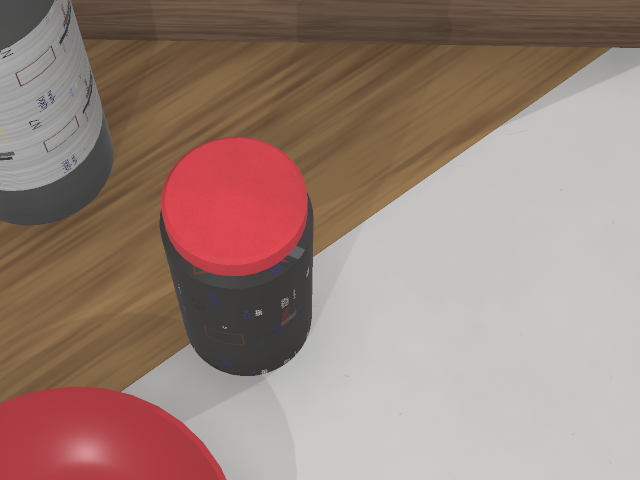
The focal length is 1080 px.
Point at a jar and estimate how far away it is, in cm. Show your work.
Pixel: (240, 253)
Opposite edges: (166, 256), (312, 256)
Span in pixels = 312 − 166 = 146 px
True span ≈ 6.6 cm
Depth = focal length × true span ÷ span in pixels = 1080 × 6.6 ÷ 146 = 48.8 cm
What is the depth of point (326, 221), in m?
0.611
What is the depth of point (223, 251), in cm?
44.8
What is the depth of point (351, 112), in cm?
64.4
